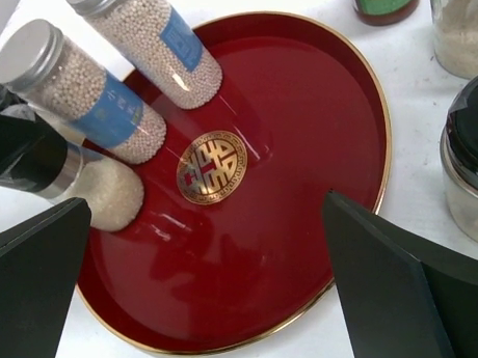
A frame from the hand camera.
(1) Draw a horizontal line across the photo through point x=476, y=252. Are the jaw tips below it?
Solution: no
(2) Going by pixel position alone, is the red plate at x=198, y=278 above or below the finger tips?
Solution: below
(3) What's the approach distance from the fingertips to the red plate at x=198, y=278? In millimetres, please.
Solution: 46
